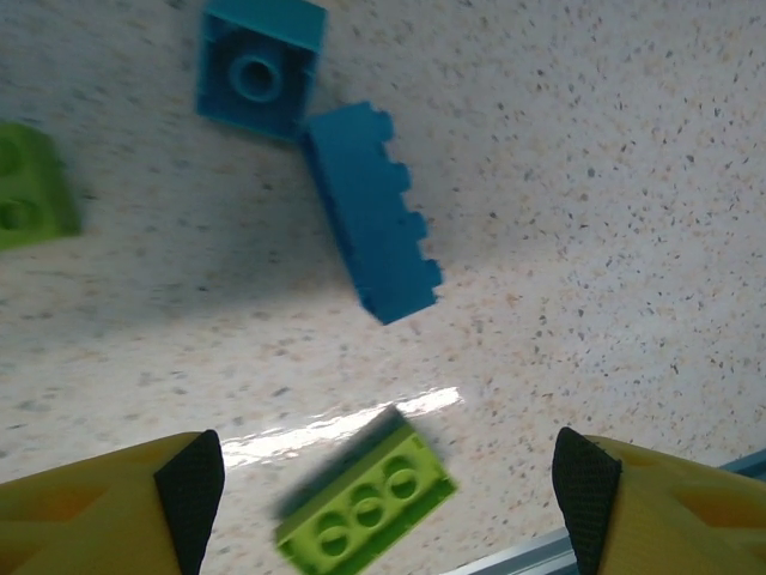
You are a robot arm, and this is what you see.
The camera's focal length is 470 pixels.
Where do I need to move, side to side and up and down, to be pointing at the dark blue lego seen at (360, 186)?

Roughly 9 mm left and 38 mm up.

Would the hand remain short of the small green square lego seen at (38, 212) following a 91 mm forward move along its axis?

no

What's the camera's distance to the dark blue lego seen at (360, 186)?

I'd say 134 mm.

Determine the left-right offset of the small green square lego seen at (38, 212) from the fingertips.

That's 95 mm left.

From the wrist camera's point of view, how high or low is the small green square lego seen at (38, 212) relative to the gripper's aim?

34 mm up in the tool frame.

